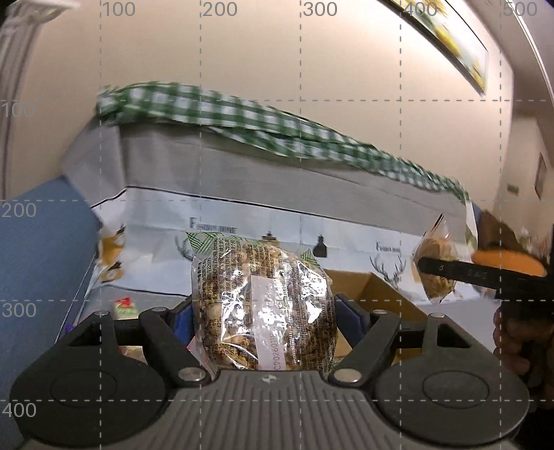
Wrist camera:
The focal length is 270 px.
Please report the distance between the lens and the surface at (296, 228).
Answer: Approximately 75.3 cm.
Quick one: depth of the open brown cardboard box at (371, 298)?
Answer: Approximately 54.6 cm.
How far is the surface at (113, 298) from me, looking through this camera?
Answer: Approximately 40.6 cm.
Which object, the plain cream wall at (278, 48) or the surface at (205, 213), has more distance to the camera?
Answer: The plain cream wall at (278, 48).
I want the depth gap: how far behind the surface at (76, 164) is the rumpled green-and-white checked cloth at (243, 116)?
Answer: Approximately 19.4 cm.
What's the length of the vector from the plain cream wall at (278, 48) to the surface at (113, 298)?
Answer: Approximately 88.1 cm.
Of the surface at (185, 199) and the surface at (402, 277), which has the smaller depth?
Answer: The surface at (185, 199).
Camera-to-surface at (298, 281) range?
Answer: Approximately 13.2 cm.
